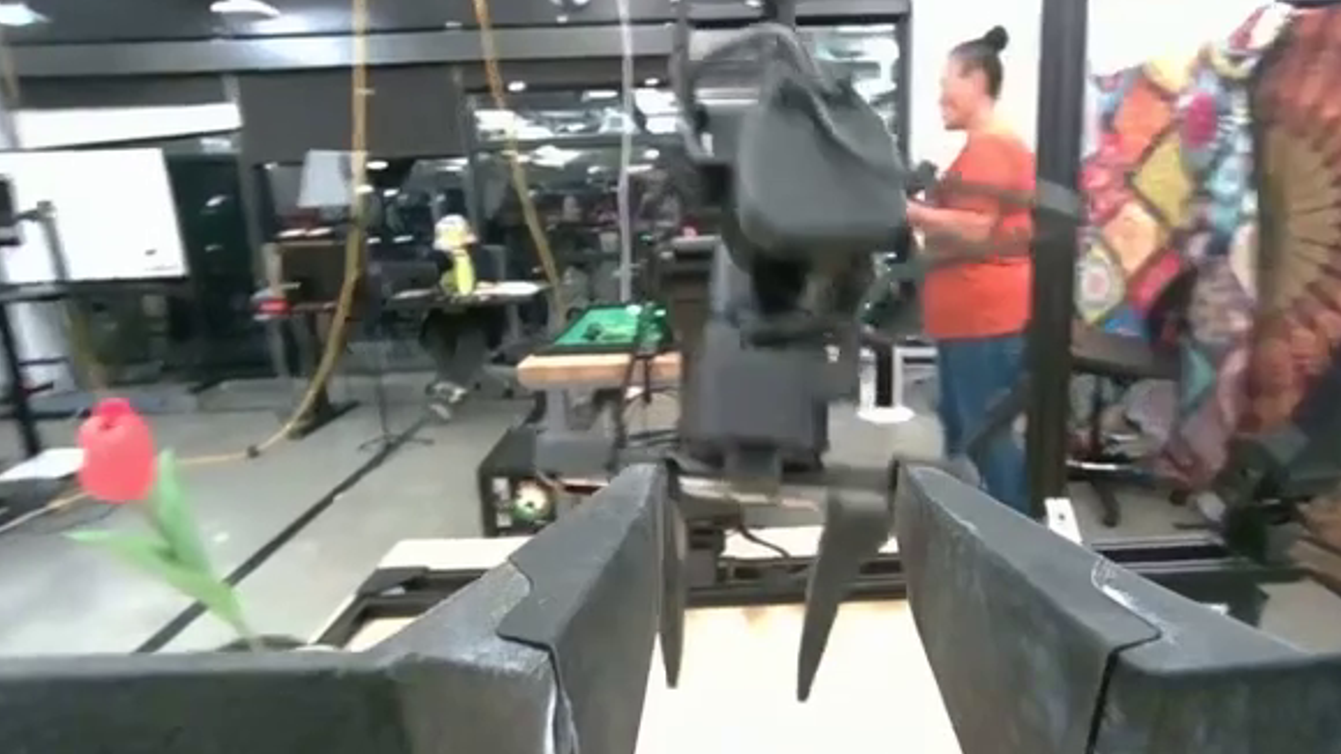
Query: How long is the flower seen at column 114, row 435 at its longest point?
Result: It's about 54 millimeters long.
